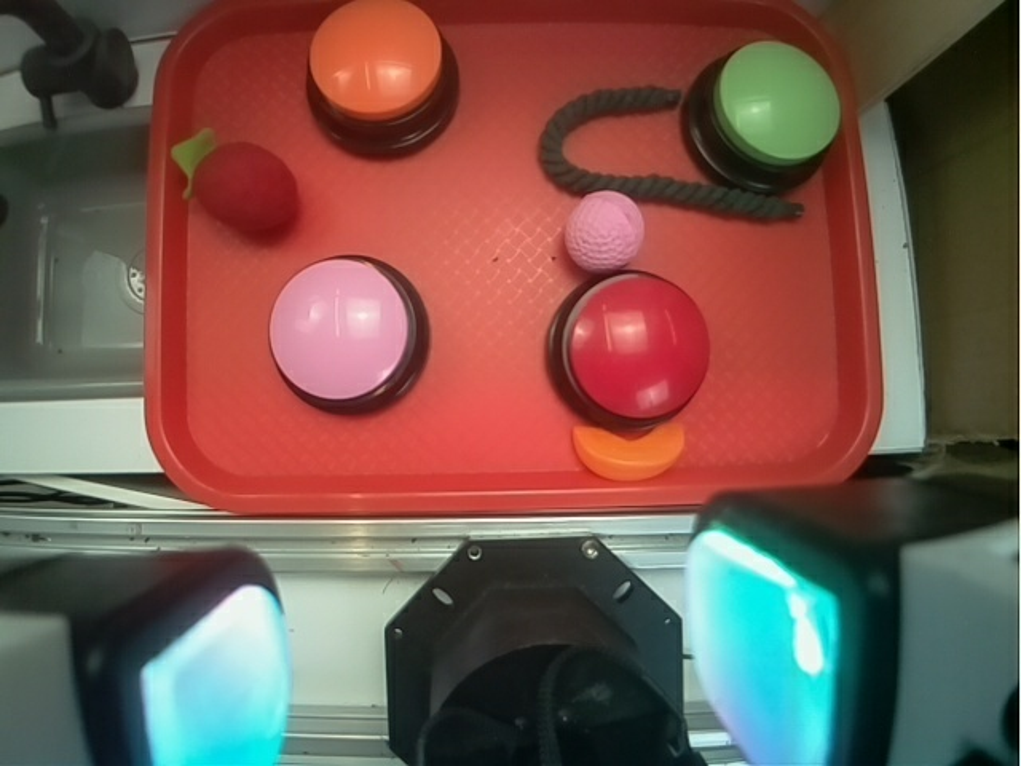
**Which vertical line of a 3x3 composition grid lies farther from the pink button at (343, 334): right or left? Answer in JSON.**
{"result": "right"}

**Suppose you stand behind the camera facing the same way. Which shoulder, left or right, is the pink button at (343, 334) farther from? Answer in JSON.**
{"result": "right"}

**From the camera's view, which side of the red plush strawberry at (244, 187) should you push, left or right, to slide it toward the green-topped button at (769, 109)? Answer in JSON.**
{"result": "left"}

**Is the strip of image to the left of the red plush strawberry at (244, 187) narrower than the strip to its right? Answer in JSON.**
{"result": "yes"}

